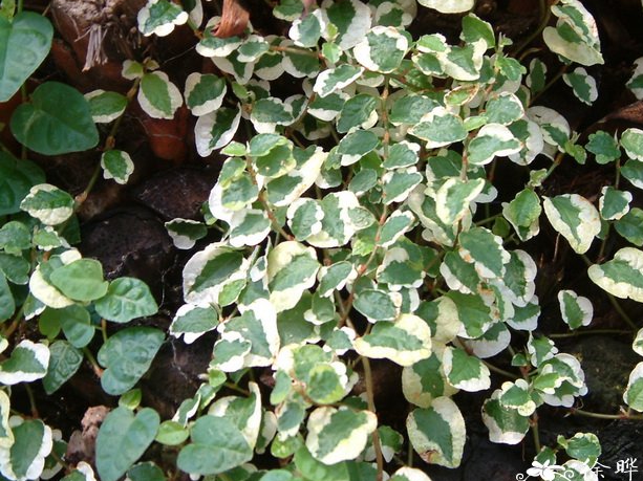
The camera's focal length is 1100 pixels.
open gripper how much for the rock at [130, 244] in cm? Leave out the unit.
=> 4.1
How wide must the gripper open to fit around the green leaf at [55, 121] in cm? Leave out the unit.
=> 3.0
the depth at the rock at [130, 244] in cm? Leave out the unit.
=> 47.4
